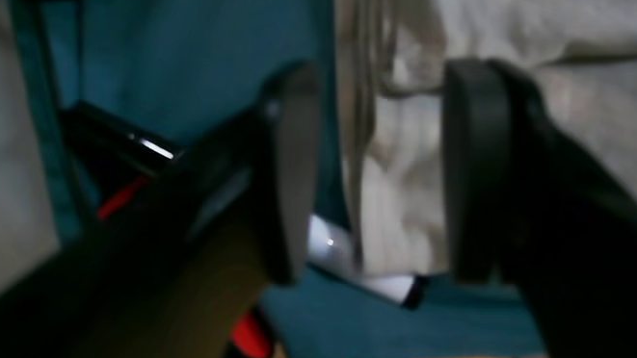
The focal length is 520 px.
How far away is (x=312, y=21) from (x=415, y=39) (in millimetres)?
42

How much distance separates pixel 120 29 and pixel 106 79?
20mm

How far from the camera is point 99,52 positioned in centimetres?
21.4

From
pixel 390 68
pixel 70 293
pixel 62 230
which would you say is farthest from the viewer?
pixel 62 230

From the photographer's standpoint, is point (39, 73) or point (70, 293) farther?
point (39, 73)

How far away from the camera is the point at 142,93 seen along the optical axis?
21.4cm

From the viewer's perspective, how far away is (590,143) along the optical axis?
0.184m

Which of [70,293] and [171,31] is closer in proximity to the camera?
[70,293]

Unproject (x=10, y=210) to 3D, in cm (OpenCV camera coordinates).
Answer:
(-12.4, 1.2, 23.5)

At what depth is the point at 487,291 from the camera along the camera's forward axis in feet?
0.647

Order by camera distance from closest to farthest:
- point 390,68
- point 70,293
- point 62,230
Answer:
point 70,293 → point 390,68 → point 62,230

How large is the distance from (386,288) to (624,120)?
10.8 centimetres

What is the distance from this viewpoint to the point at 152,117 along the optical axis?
21.4cm

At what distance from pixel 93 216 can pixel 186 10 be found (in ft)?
0.282

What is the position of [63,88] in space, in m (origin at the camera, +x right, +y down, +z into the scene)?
(-0.095, -0.035, 0.212)

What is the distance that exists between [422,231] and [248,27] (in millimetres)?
102

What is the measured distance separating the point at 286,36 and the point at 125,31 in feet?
0.206

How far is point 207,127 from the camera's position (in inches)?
8.28

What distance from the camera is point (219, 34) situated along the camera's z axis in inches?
8.09

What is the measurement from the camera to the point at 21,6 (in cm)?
21.4

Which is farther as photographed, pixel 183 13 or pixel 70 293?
pixel 183 13

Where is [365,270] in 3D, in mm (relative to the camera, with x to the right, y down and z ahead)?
(18, 34, 194)

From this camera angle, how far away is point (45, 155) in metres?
0.222
